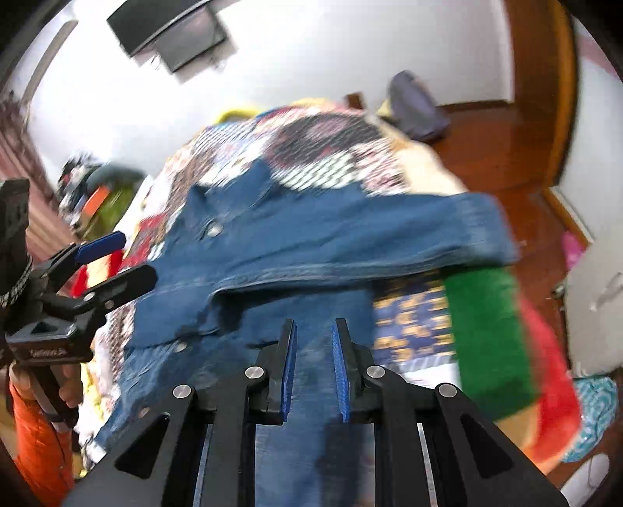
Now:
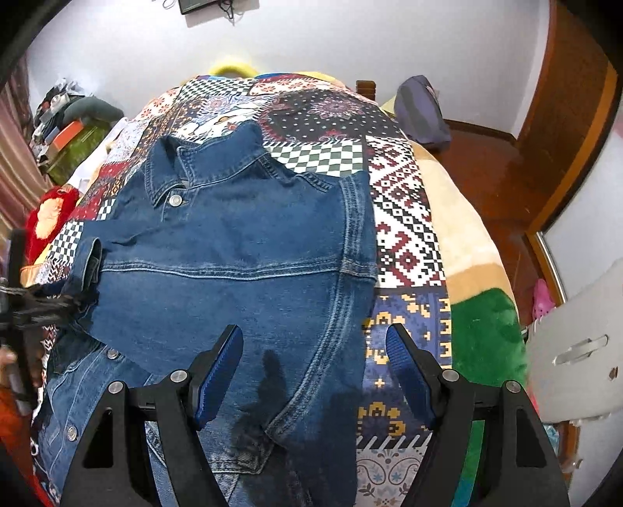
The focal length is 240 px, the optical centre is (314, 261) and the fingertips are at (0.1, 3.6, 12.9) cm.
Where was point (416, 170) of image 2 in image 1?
[394, 161]
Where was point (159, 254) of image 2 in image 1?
[210, 272]
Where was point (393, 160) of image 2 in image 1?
[372, 160]
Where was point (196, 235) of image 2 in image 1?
[236, 253]
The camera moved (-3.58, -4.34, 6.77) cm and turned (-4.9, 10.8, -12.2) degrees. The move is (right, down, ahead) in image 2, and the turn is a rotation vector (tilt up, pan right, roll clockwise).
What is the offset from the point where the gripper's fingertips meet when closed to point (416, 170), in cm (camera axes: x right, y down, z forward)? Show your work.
Match in image 1: (394, 161)
Lens distortion: noticeable, but triangulation still works here
With the camera's turn undone = (394, 161) rotated by (4.9, -10.8, 12.2) degrees = (369, 157)
Shift in x = 369 - 416 = -47 px
Pixels from centre = 369 - 314 = 55 px
Depth = (focal length · move right - pixels from centre · move ahead) / shift = (240 · (-3.58) - 55 · 6.77) / (-47) = (-859.2 - 372.35) / (-47) = -1231.55 / (-47) = 26.2 cm
Right of the camera ≈ 12.7 cm
Down from the camera ≈ -11.2 cm
Offset = (right, down, depth) - fingertips = (12.7, -11.2, 26.2) - (0.1, 3.6, 12.9) = (12.6, -14.8, 13.3) cm
Between the fingers? no
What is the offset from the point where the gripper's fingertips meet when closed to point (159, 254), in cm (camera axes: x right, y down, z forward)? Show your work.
Match in image 1: (210, 272)
Lens distortion: noticeable, but triangulation still works here
With the camera's turn undone = (210, 272) rotated by (4.9, -10.8, 12.2) degrees = (153, 222)
Shift in y = 222 - 254 = -32 px
Pixels from centre = 222 - 261 = -39 px
Depth = (focal length · move down - pixels from centre · move ahead) / shift = (240 · (-4.34) - (-39) · 6.77) / (-32) = (-1041.6 - (-264.03)) / (-32) = -777.57 / (-32) = 24.3 cm
Right of the camera ≈ -18.6 cm
Down from the camera ≈ -0.8 cm
Offset = (right, down, depth) - fingertips = (-18.6, -0.8, 24.3) - (0.1, 3.6, 12.9) = (-18.7, -4.4, 11.4) cm
Between the fingers? no
